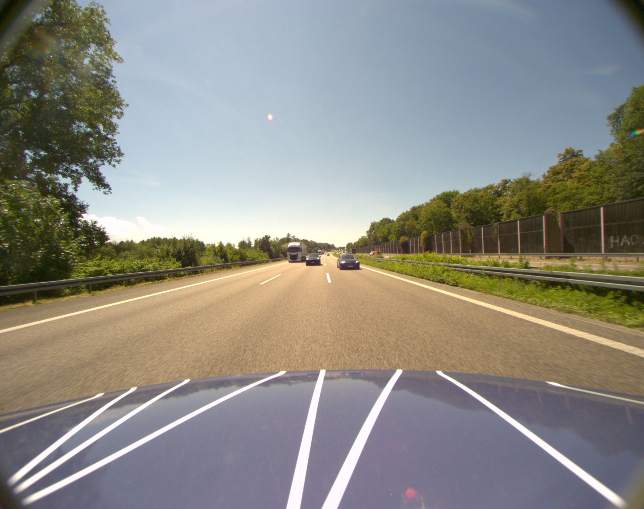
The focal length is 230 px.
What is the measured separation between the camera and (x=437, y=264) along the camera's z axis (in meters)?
13.3

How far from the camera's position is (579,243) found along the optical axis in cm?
2433

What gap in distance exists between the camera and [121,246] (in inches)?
710

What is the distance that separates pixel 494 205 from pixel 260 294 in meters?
69.0

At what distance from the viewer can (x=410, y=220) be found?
239 ft

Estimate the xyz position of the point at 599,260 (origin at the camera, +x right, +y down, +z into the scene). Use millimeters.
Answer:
(25538, 321, 20928)

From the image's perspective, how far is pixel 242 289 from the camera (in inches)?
432

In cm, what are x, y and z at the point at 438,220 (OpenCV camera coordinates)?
(2847, -914, 5602)

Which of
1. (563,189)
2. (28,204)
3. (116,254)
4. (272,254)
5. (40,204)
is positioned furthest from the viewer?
(272,254)

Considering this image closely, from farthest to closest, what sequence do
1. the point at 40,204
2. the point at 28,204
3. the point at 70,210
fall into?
the point at 70,210 > the point at 40,204 > the point at 28,204

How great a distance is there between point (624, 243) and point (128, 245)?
42.6 metres

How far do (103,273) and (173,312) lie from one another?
31.6 ft

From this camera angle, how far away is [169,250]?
21.2m

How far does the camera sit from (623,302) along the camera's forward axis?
5.29m

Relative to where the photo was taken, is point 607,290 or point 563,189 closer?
point 607,290

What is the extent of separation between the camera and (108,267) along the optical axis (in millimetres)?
12842

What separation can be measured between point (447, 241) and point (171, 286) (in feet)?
166

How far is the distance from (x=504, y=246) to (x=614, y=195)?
1290 centimetres

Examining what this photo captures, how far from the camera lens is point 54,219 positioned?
1125cm

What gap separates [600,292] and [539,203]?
3534 centimetres

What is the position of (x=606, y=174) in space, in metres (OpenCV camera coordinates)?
(35.36, -10.25, 28.24)

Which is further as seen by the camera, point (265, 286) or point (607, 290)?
point (265, 286)

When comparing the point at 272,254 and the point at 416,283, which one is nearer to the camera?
the point at 416,283
